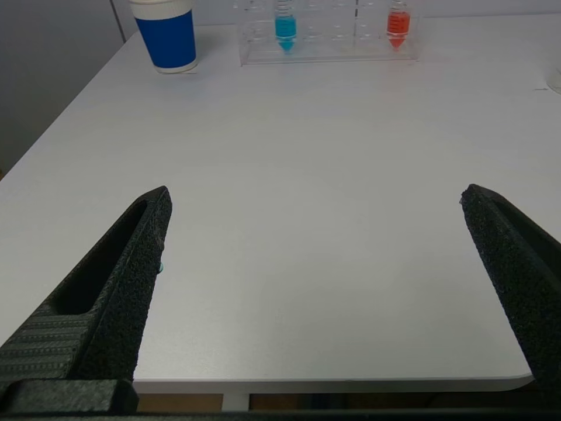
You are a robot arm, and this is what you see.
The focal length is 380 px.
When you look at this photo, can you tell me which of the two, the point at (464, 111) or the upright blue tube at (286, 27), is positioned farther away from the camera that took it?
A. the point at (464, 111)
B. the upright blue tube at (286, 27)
B
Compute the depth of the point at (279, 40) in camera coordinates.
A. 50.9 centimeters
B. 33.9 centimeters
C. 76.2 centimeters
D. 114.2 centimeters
A
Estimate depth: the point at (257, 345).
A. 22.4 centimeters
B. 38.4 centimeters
A
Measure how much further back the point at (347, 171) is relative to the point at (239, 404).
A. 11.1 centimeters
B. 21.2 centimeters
A
